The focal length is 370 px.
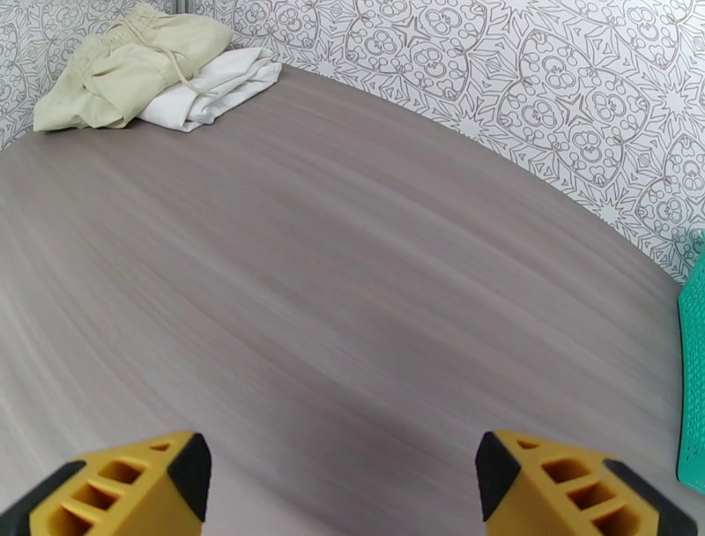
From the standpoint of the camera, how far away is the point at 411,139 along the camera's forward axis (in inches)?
16.85

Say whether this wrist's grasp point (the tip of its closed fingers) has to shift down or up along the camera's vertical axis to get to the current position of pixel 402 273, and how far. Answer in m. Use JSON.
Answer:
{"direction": "up", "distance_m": 0.048}

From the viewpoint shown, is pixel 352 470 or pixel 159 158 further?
pixel 159 158

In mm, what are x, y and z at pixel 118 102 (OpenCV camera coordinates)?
(-288, -209, 348)

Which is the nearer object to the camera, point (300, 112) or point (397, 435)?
point (397, 435)

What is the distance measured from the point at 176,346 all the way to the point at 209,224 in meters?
0.112

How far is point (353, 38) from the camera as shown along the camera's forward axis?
46.9 centimetres

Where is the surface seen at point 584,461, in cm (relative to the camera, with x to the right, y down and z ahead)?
(5.4, 4.3, 6.3)

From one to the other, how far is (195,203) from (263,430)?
204 millimetres

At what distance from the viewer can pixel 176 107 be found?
35.3 centimetres

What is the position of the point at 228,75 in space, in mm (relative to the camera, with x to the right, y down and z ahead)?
(-158, -253, 407)

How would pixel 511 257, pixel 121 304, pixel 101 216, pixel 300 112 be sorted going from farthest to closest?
pixel 300 112, pixel 511 257, pixel 101 216, pixel 121 304

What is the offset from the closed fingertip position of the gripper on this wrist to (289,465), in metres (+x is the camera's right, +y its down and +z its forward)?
(-0.039, 0.064, 0.104)

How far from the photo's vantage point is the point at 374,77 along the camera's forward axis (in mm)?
498

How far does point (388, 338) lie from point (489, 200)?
0.709 ft

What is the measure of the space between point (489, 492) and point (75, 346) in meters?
0.266

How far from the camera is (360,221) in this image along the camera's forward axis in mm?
323

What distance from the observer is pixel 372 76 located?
0.500m

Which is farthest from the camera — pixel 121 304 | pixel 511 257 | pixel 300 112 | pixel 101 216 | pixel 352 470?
pixel 300 112

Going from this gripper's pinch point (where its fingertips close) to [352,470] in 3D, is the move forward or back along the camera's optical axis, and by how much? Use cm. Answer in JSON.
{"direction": "forward", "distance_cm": 10.8}

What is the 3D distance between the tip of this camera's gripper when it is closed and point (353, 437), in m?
0.132

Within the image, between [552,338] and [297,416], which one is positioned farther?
[552,338]

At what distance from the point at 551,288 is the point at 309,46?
49.8 cm

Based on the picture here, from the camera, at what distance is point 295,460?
0.643ft

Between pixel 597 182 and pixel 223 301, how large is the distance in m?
0.486

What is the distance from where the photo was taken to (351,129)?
417 mm

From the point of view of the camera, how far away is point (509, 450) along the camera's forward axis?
0.075 metres
